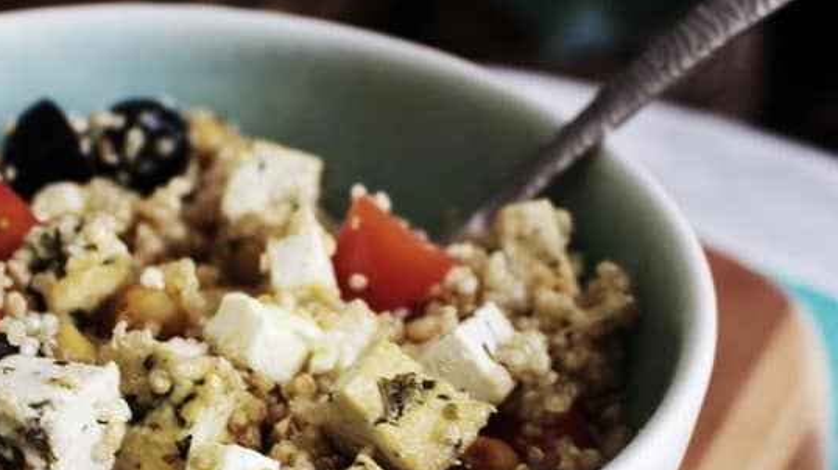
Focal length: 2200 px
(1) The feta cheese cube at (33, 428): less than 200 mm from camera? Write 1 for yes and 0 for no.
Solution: 0
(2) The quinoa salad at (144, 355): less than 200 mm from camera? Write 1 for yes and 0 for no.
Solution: 0
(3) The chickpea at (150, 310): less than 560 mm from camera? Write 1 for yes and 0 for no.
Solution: 1
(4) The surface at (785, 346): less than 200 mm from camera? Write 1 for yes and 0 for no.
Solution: 0
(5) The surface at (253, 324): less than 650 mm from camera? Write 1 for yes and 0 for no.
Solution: 1
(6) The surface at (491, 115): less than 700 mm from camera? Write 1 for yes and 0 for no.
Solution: 1
